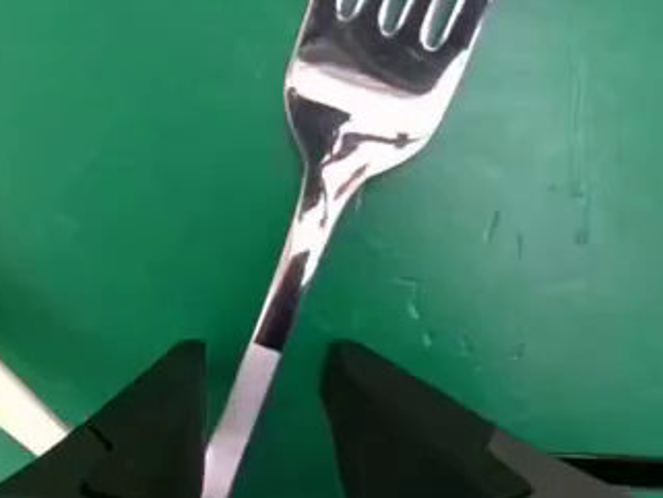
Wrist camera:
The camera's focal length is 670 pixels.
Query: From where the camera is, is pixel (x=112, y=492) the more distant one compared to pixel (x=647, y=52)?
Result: no
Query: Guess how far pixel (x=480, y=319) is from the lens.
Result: 3.9 inches
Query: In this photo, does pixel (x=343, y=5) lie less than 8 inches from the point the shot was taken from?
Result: yes
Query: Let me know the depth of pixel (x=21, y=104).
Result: 3.6 inches
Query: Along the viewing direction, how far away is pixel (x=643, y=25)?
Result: 3.8 inches
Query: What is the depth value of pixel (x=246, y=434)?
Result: 3.8 inches
